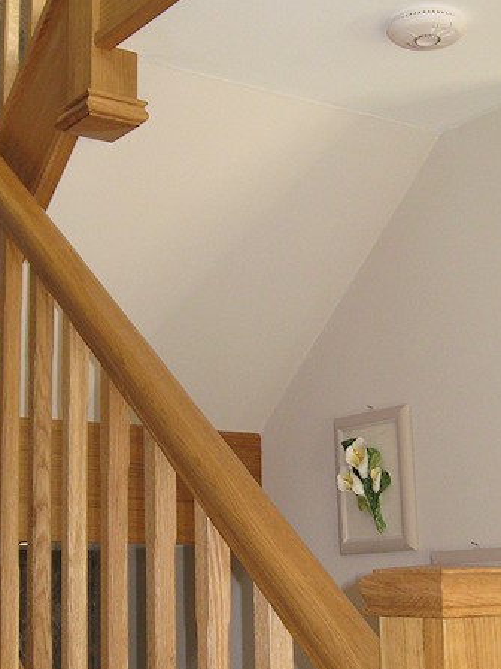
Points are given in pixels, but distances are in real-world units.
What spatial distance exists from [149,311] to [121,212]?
43 centimetres

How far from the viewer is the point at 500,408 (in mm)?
2897

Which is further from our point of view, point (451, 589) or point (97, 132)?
point (97, 132)

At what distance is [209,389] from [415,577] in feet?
7.49

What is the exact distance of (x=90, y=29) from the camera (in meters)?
2.33

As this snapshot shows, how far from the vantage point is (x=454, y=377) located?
3.03 meters

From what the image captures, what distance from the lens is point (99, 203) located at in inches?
111

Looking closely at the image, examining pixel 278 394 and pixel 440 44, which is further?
pixel 278 394

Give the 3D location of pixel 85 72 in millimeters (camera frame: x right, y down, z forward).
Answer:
(-306, -485, 2332)

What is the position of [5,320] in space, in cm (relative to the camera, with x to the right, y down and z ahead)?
(-44, -3, 227)

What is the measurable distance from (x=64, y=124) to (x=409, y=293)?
3.78 feet

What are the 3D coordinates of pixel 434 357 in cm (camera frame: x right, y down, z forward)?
(45, 6, 309)

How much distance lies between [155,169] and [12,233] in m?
0.63

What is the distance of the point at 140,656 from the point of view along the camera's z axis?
4196mm

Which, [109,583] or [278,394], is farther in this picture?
[278,394]

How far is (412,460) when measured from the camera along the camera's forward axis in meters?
3.11

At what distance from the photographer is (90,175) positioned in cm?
273

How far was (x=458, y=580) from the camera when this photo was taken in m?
1.25

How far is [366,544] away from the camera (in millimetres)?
3244

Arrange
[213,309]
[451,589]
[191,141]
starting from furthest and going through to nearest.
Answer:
1. [213,309]
2. [191,141]
3. [451,589]

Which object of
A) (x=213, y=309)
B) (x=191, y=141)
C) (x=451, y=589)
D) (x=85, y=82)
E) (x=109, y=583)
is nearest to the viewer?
(x=451, y=589)

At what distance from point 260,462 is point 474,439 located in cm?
90

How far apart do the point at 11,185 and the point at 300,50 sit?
0.67m
